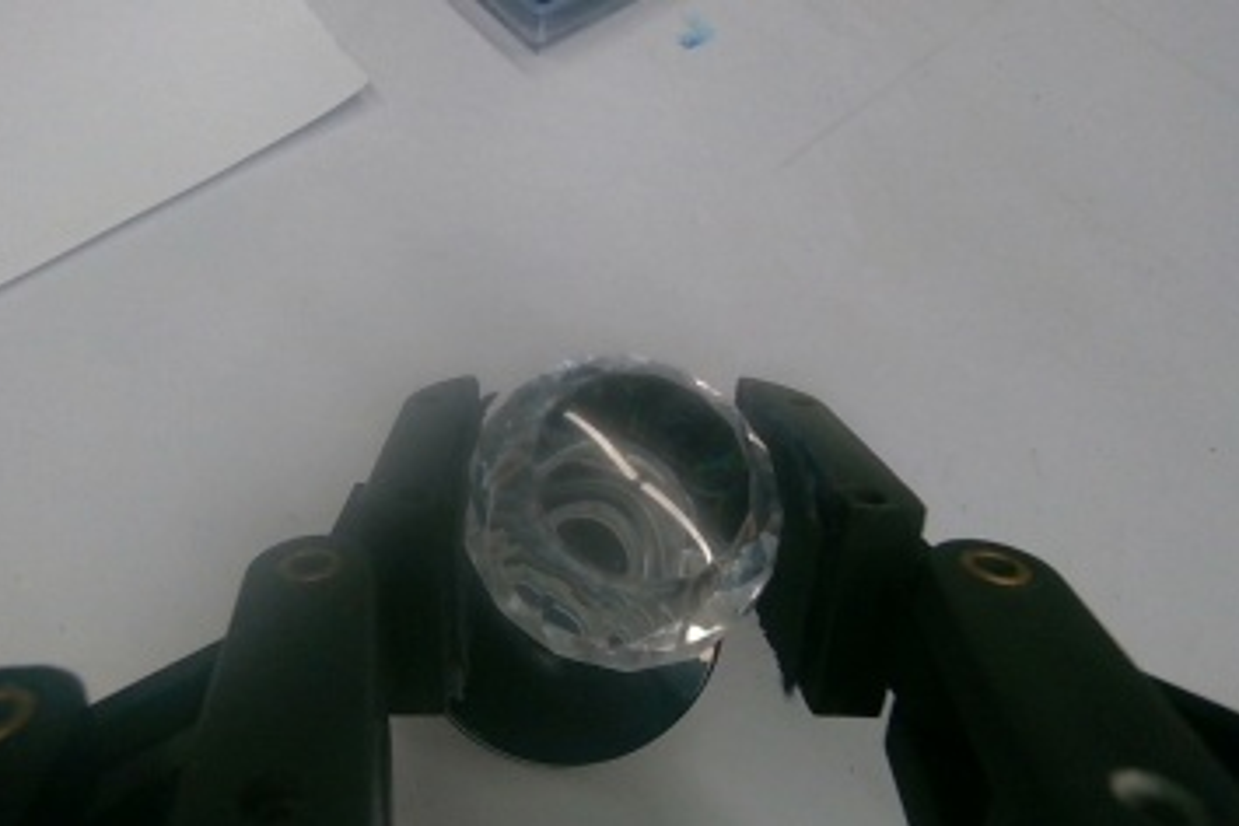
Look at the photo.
[request] How far back from the lens is the faceted crystal knob?
[reply] 89 mm
[request] Edge to edge, how wide is the faceted crystal knob?
[reply] 35 mm
